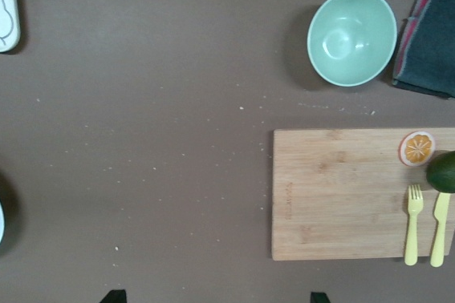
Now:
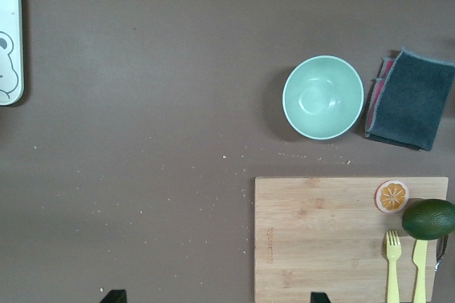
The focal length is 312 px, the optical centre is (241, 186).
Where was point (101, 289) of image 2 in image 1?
[116, 249]
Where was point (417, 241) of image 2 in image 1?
[440, 195]
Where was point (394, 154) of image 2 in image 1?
[421, 103]
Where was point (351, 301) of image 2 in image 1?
[368, 256]
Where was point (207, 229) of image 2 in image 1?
[223, 185]
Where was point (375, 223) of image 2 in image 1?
[398, 176]
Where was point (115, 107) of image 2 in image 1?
[123, 53]
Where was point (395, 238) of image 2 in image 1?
[417, 192]
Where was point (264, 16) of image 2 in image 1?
out of view
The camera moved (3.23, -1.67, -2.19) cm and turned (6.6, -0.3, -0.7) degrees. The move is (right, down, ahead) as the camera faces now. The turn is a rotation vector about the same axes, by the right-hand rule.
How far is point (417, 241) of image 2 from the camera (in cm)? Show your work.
Match in image 1: (440, 195)
Lens distortion: small
With the camera's turn undone = (440, 195) rotated by (-6.6, 0.3, 0.7) degrees = (444, 234)
Disparity in x = 444 − 417 = 27 px
Pixels from centre = 444 − 241 = 203 px
Depth = (focal length × move right − pixels from centre × move ahead) ÷ disparity = (312 × 3.23 − 203 × (-2.19)) ÷ 27 = (1007.76 − (-444.57)) ÷ 27 = 1452.33 ÷ 27 = 53.8 cm
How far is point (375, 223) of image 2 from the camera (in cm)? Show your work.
Match in image 1: (398, 176)
Lens distortion: small
With the camera's turn undone = (398, 176) rotated by (-6.6, 0.3, 0.7) degrees = (400, 214)
Disparity in x = 400 − 375 = 25 px
Pixels from centre = 400 − 241 = 159 px
Depth = (focal length × move right − pixels from centre × move ahead) ÷ disparity = (312 × 3.23 − 159 × (-2.19)) ÷ 25 = (1007.76 − (-348.21)) ÷ 25 = 1355.97 ÷ 25 = 54.2 cm
